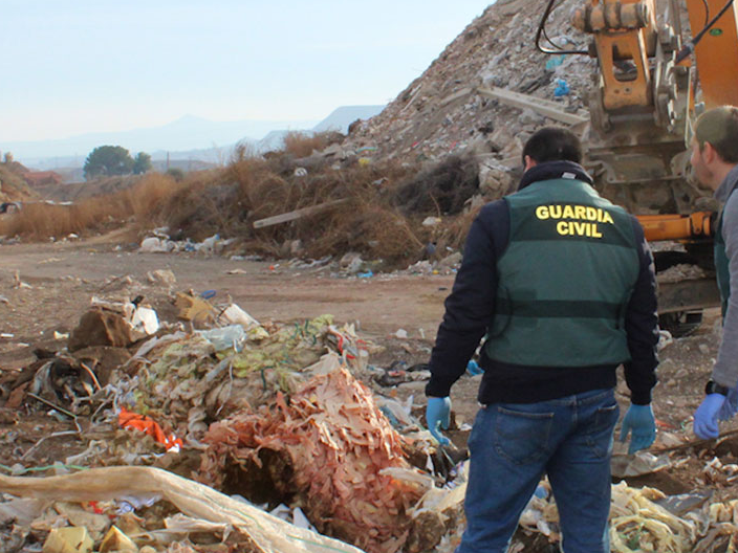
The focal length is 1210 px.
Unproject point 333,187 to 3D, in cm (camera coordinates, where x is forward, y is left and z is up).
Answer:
(2091, 57, 152)

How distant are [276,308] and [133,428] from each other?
789cm

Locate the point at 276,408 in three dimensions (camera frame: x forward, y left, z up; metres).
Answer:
(5.72, 0.42, -0.62)

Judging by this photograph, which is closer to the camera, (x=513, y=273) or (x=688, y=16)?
(x=513, y=273)

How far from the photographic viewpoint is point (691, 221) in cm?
827

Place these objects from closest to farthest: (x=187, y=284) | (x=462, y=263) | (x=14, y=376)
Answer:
(x=462, y=263)
(x=14, y=376)
(x=187, y=284)

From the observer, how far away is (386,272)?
57.8ft

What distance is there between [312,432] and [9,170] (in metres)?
52.0

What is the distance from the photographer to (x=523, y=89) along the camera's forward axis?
83.9 ft

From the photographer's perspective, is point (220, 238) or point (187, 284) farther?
point (220, 238)

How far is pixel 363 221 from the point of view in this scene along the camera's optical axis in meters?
19.1

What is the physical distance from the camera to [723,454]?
20.0 feet

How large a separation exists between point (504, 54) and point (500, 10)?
257 inches

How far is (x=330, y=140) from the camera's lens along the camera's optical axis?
2675cm

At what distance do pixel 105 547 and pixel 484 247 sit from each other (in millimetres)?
2170

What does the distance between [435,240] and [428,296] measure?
3.91 meters

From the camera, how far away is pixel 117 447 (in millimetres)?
6148

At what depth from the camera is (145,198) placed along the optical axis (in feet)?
87.3

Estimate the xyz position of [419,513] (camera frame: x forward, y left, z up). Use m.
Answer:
(5.09, -0.22, -0.99)

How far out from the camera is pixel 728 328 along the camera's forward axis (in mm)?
3346

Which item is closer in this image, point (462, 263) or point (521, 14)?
point (462, 263)

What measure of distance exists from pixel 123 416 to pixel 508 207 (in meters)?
3.50

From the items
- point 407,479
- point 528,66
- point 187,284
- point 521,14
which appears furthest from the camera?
point 521,14
